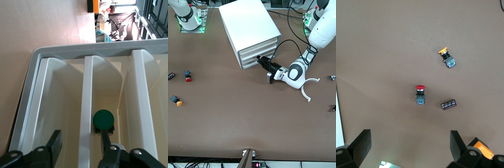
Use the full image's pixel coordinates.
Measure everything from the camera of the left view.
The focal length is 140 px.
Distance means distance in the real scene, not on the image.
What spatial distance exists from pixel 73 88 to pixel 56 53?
9.5 cm

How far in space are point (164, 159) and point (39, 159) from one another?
0.225m

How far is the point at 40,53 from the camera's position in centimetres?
20.5

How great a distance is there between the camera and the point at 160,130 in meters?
0.241

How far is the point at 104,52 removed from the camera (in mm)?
196

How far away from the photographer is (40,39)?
0.236 m

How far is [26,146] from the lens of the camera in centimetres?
15.7

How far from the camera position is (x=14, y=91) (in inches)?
6.68

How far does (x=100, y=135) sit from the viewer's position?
14.4 cm

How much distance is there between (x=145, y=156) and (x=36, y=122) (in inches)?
4.99

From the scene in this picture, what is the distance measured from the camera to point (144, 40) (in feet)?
0.604

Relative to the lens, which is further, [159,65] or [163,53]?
[159,65]

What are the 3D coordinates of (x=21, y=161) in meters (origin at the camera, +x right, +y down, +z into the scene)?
(-0.049, 0.061, 0.107)

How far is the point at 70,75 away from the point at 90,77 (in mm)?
66

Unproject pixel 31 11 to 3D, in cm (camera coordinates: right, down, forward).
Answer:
(-7.9, -11.0, 20.8)

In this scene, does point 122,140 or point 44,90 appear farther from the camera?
point 122,140
